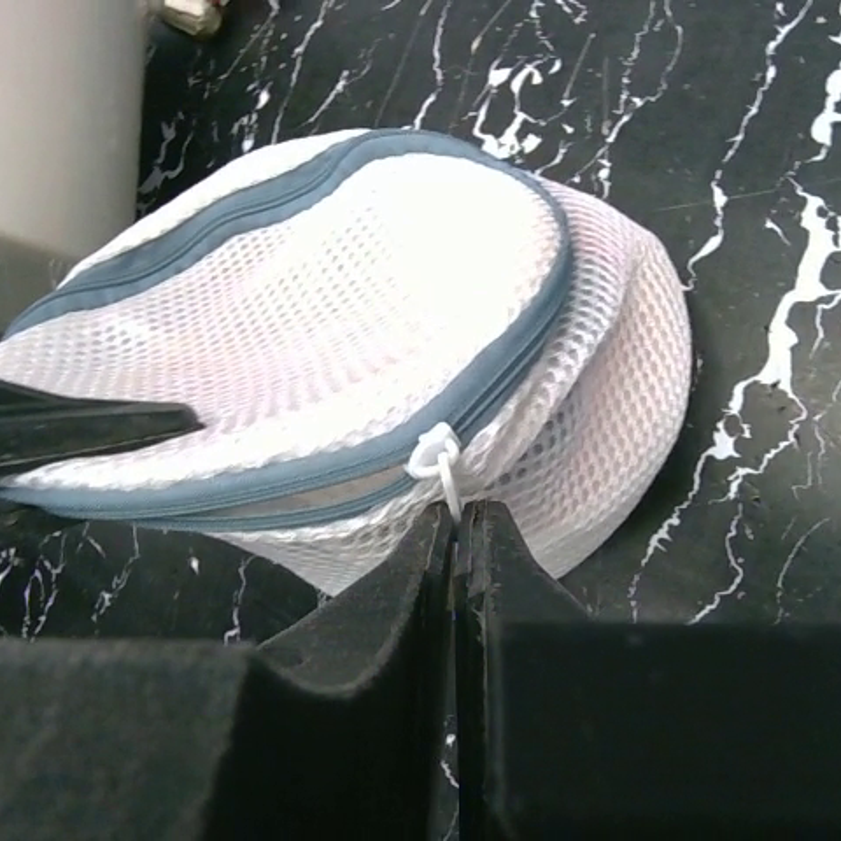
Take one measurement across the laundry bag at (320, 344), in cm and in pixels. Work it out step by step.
Real size: about 17.2 cm
Opposite edges: (70, 271), (670, 446)
Size in the image = sqrt((670 - 70)^2 + (446 - 271)^2) = 625 px
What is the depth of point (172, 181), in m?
0.37
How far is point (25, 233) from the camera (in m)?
0.25
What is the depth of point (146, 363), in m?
0.18
